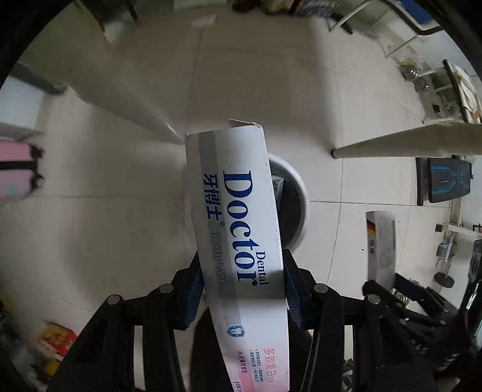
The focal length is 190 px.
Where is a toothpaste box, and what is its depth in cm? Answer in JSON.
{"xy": [230, 185], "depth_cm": 8.9}
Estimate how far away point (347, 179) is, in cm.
65.8
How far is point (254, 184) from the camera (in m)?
0.089
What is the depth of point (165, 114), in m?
0.553
